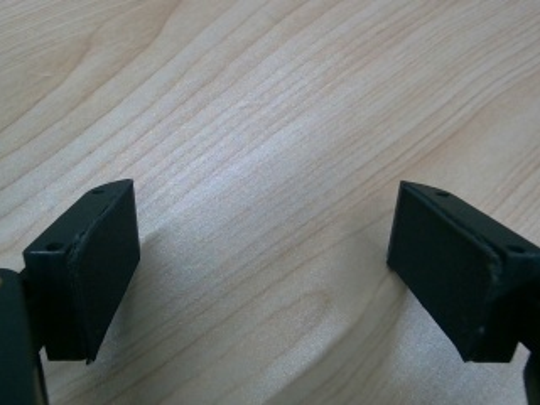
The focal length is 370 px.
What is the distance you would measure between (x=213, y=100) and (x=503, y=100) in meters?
0.11

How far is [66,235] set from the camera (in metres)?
0.06

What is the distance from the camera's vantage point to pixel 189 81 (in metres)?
0.14

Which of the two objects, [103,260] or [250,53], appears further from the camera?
[250,53]

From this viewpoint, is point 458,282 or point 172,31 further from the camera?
point 172,31

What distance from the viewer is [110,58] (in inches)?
5.41

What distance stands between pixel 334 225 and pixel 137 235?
2.29 inches

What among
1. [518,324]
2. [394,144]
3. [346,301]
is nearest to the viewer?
[518,324]

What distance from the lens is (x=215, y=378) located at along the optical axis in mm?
92

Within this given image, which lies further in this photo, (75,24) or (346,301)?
(75,24)

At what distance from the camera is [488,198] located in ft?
0.41

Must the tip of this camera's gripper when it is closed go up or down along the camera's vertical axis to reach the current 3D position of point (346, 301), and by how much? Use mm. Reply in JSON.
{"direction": "down", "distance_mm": 25}

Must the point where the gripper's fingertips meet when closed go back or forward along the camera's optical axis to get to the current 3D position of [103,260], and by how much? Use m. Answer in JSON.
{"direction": "back", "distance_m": 0.041}

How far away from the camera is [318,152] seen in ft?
0.41

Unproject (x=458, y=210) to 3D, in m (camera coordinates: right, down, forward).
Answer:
(0.039, 0.002, 0.080)

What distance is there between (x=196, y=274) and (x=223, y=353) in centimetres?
2.3

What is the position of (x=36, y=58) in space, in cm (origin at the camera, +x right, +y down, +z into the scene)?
(-9.1, -5.7, 13.5)

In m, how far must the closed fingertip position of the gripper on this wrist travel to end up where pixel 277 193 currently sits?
0.008

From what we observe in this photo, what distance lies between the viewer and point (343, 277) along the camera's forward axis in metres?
0.11

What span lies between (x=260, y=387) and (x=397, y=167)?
8.0cm

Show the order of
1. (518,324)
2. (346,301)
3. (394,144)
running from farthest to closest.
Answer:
(394,144) → (346,301) → (518,324)

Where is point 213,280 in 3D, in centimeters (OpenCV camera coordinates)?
(-1.6, 2.2, 10.3)

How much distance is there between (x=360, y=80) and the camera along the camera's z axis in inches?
5.58

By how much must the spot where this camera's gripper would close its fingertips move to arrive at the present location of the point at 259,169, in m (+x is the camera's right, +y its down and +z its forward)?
(-0.003, -0.013, 0.009)

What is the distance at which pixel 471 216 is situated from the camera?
0.255 feet

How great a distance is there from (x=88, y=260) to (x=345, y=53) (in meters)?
0.12

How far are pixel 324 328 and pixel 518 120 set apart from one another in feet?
0.34
